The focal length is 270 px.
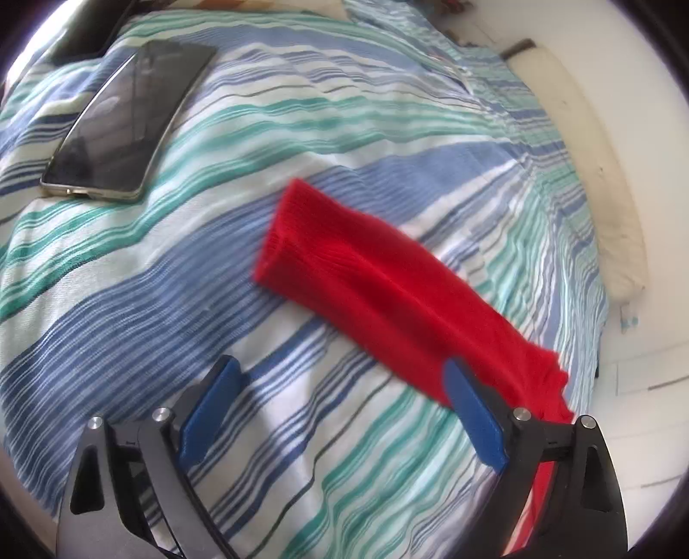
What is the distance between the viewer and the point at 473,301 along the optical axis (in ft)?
0.623

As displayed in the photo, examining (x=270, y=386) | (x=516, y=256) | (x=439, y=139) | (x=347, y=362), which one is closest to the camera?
(x=270, y=386)

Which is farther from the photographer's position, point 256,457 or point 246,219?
point 246,219

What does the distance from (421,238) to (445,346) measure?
0.077 meters

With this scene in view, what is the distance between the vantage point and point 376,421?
129 millimetres

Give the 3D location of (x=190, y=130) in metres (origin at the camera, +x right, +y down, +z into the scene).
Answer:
(-0.081, -0.083, 0.109)

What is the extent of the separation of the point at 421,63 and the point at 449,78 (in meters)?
0.124

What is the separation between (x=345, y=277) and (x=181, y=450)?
10.7cm

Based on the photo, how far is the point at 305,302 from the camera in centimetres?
12.0

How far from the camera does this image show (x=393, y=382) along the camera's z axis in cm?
14.1

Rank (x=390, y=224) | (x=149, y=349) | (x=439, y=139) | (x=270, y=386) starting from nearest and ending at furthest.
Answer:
(x=149, y=349) < (x=270, y=386) < (x=390, y=224) < (x=439, y=139)

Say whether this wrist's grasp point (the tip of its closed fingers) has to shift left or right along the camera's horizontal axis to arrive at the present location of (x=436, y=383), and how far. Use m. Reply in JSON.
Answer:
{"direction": "right", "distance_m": 0.062}

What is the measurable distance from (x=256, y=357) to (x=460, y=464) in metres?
0.175

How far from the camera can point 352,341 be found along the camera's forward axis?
13.2 centimetres

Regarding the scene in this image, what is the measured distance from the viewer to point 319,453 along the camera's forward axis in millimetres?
103

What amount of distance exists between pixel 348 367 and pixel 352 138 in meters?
0.152

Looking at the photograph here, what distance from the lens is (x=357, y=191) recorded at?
6.20 inches

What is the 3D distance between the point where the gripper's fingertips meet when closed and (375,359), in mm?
21

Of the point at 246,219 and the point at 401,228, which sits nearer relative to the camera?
the point at 246,219

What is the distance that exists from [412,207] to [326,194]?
7.7cm

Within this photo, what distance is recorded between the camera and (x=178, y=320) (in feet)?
0.296

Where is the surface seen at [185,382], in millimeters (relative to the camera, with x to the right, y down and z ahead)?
(-60, 38, 85)

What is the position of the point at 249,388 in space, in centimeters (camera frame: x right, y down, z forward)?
(-3.7, 4.2, 9.8)

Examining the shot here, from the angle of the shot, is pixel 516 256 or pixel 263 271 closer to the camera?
pixel 263 271

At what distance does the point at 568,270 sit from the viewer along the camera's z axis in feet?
2.077

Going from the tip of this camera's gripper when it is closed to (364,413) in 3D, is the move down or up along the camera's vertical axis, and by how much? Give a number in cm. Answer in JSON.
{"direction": "down", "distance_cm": 3.2}

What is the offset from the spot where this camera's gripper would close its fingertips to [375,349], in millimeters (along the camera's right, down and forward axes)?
(19, 0, 7)
